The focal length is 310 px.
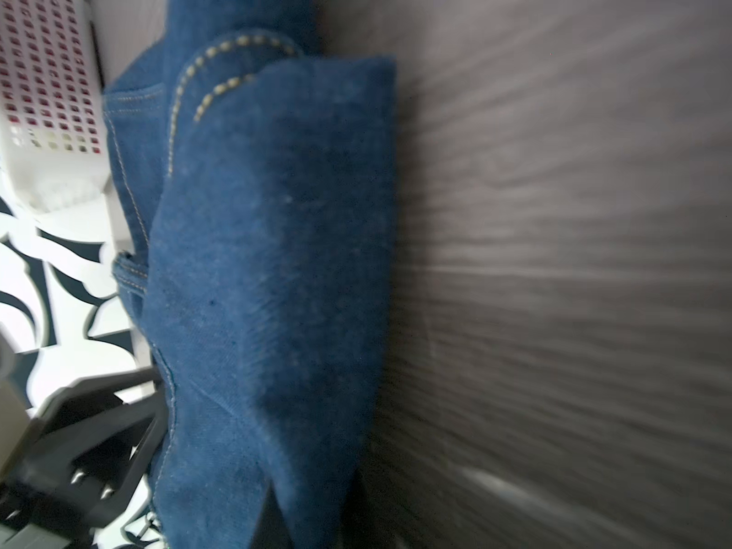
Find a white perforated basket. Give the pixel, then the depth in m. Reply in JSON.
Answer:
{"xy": [41, 119], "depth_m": 0.281}

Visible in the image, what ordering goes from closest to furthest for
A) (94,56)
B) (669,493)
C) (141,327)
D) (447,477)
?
(669,493) < (447,477) < (141,327) < (94,56)

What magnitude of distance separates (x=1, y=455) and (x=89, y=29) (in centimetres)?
43.0

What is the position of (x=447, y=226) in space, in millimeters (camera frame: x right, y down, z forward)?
(14, -8, 59)

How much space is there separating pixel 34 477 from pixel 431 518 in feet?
0.730

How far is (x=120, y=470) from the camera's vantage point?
178 millimetres

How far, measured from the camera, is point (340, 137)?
5.1 centimetres

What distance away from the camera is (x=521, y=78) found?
49mm

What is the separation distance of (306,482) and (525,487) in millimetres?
41

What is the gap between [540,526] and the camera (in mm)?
60

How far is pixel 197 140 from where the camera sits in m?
0.054

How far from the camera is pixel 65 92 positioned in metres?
0.299

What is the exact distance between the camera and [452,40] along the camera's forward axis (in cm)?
5.3

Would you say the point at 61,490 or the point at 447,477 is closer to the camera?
the point at 447,477

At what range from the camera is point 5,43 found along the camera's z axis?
255mm

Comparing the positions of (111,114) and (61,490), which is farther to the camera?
(61,490)

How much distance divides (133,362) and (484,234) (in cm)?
81.8

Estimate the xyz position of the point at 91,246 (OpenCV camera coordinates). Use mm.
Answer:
(-578, -55, 567)
